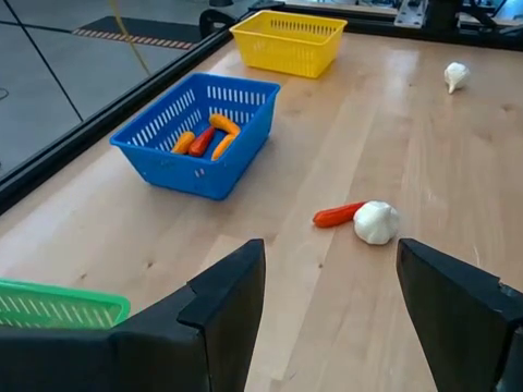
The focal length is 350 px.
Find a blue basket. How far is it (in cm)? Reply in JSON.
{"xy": [207, 94], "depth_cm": 41.9}
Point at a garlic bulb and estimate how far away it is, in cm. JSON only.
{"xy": [377, 218], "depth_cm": 28.6}
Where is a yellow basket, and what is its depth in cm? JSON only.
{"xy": [288, 43], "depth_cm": 49.7}
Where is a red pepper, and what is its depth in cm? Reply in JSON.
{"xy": [203, 141], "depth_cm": 39.1}
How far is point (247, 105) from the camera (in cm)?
41.0
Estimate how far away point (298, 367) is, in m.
0.226
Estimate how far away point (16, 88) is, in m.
2.349
